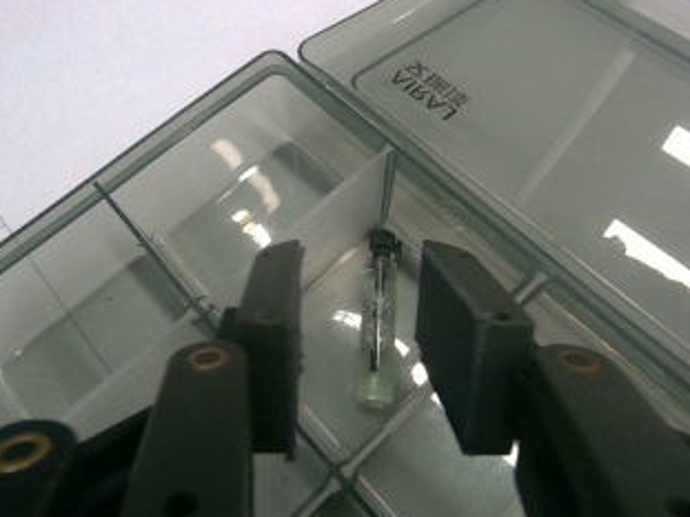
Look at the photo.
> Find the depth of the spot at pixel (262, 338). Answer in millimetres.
approximately 74 millimetres
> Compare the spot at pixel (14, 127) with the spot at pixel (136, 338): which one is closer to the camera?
the spot at pixel (136, 338)
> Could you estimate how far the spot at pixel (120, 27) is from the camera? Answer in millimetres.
approximately 200 millimetres
